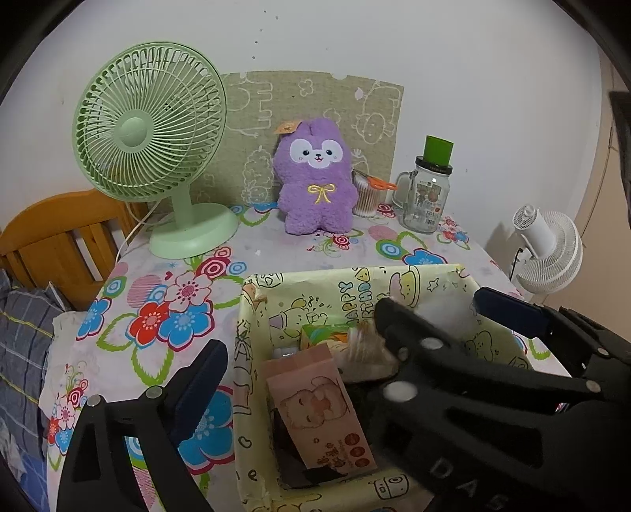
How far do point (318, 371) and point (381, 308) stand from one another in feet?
0.157

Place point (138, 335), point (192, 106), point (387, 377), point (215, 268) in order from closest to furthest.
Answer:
point (387, 377), point (192, 106), point (138, 335), point (215, 268)

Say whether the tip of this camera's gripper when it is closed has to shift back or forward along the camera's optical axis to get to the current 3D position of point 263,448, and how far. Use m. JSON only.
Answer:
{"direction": "back", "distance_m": 0.030}

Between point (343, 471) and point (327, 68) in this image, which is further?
point (327, 68)

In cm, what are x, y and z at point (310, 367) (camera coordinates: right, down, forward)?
(-0.4, 4.9, 12.3)

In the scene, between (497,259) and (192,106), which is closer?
(192,106)

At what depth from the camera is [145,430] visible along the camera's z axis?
0.049m

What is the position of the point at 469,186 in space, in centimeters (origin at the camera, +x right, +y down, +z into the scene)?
(41.4, -24.2, 54.1)

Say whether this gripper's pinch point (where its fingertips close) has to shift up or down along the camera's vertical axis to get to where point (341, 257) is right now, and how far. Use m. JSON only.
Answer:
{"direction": "up", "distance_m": 0.060}

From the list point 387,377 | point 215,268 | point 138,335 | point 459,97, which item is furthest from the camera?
point 459,97

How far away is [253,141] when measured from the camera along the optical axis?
1.351 feet

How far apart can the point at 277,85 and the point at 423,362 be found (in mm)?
484

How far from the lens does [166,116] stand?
181 mm

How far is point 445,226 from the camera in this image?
47.9 cm

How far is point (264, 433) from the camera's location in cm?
11.2

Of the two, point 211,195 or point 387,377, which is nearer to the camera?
point 387,377

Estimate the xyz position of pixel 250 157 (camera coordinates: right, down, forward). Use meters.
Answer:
(-0.136, -0.235, 0.433)

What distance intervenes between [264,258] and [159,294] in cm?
16.3

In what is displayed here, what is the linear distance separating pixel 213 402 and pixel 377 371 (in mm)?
150

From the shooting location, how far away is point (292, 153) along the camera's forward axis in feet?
1.204

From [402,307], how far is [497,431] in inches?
2.70

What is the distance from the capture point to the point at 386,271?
0.187m

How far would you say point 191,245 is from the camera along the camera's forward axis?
13.48 inches

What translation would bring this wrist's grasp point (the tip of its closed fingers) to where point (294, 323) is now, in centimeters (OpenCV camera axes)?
(-2.0, 0.5, 6.7)

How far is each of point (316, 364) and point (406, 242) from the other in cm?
34.0

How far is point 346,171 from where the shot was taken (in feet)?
1.275

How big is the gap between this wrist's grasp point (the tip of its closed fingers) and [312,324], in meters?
0.071
